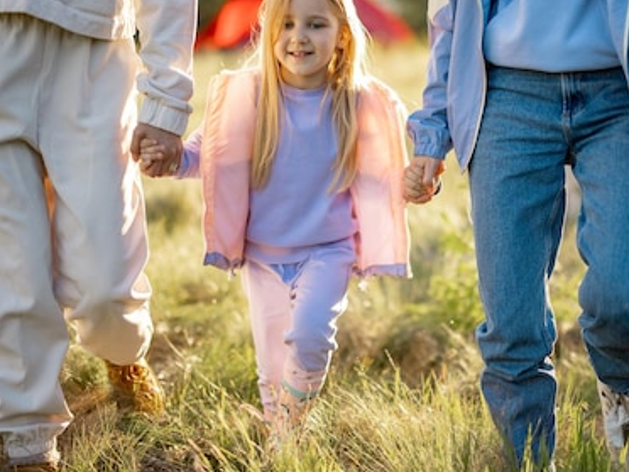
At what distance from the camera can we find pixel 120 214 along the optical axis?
113 inches

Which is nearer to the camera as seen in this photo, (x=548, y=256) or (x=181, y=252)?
(x=548, y=256)

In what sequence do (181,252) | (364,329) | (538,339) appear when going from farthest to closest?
(181,252) > (364,329) > (538,339)

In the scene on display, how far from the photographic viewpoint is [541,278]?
2580 mm

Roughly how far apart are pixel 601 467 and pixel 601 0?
46.8 inches

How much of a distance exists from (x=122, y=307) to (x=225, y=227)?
0.49m

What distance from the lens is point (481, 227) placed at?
2.61 m

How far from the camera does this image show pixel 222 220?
3.24 m

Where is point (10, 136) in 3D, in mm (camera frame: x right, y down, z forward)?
(-844, -277, 2760)

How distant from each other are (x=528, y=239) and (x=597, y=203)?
0.21 m

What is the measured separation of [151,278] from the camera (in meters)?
4.59

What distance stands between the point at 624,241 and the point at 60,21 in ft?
5.35

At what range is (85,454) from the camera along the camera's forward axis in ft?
8.98

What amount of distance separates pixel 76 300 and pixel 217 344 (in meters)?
1.01

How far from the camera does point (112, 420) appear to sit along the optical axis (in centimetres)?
298

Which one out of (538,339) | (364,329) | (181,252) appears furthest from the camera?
(181,252)

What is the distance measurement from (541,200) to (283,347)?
1.16m

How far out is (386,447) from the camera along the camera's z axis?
8.58 feet

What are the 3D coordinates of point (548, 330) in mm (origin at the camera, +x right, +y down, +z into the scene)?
(633, 256, 2586)

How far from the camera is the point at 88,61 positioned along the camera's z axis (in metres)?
2.86

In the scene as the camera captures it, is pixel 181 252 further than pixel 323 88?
Yes

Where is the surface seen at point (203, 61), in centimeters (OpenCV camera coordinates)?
(-194, -307, 1730)

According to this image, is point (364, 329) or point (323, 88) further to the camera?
point (364, 329)
